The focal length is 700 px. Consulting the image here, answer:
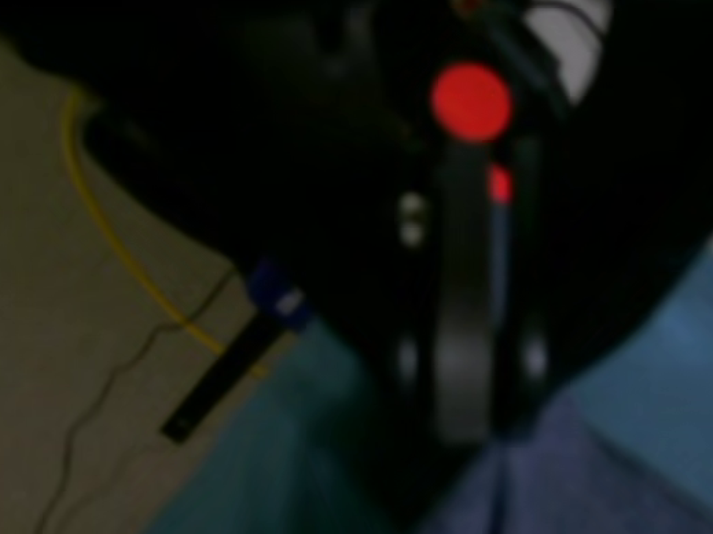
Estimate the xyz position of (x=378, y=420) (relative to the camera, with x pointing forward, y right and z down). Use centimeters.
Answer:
(17.3, 0.4, 3.9)

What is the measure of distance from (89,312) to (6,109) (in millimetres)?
314

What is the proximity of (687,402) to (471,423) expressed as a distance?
196 mm

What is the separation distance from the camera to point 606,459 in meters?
0.198

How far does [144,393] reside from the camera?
3.177ft

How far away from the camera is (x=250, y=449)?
15.9 cm

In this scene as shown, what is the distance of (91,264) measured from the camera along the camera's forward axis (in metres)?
1.034

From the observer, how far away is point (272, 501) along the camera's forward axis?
5.97 inches

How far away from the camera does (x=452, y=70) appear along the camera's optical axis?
21.1cm

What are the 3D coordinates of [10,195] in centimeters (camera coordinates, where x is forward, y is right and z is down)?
(103.6, -43.3, -8.4)

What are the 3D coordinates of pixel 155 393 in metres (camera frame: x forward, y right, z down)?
(0.977, -0.261, 0.169)

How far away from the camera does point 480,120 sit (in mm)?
203

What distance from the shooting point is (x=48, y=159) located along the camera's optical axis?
109.4 cm

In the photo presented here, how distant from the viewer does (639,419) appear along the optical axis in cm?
22.9

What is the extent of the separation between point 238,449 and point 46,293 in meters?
0.899

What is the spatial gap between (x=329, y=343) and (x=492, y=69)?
9.4 centimetres
